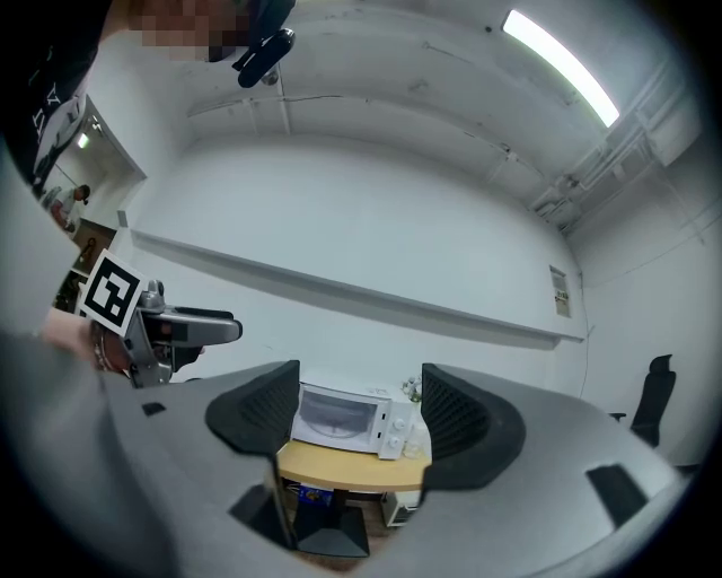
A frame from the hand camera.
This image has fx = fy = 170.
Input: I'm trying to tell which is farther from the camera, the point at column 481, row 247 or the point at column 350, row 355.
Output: point at column 481, row 247
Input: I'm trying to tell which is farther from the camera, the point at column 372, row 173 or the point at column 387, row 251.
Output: point at column 372, row 173
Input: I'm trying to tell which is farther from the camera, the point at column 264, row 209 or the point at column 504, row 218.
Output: point at column 504, row 218
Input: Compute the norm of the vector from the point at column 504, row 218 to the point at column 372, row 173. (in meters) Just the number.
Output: 1.460
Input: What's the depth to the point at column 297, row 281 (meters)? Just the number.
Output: 1.152
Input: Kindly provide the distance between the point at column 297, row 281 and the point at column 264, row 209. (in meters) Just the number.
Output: 0.620
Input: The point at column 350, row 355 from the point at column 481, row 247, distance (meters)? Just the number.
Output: 1.328
